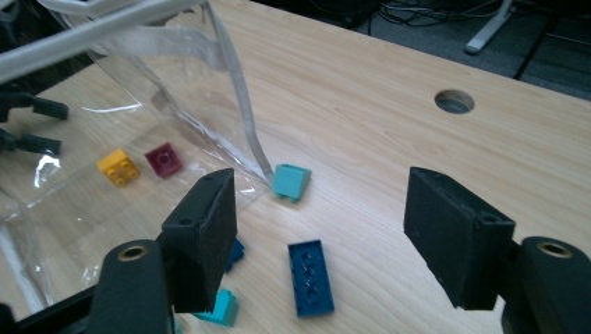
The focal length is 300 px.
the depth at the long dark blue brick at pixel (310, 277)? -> Depth: 26.8 centimeters.
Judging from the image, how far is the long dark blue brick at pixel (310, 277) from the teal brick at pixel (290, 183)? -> Close to 9.6 centimeters.
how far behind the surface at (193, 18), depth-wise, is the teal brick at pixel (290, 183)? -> by 9.5 centimeters
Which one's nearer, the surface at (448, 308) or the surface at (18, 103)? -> The surface at (448, 308) is nearer.
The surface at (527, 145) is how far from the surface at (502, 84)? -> Somewhere around 11.2 centimeters.
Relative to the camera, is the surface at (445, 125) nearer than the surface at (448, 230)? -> no
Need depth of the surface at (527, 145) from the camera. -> The depth is 34.6 centimeters.
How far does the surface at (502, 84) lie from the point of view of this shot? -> 41.2 centimeters.
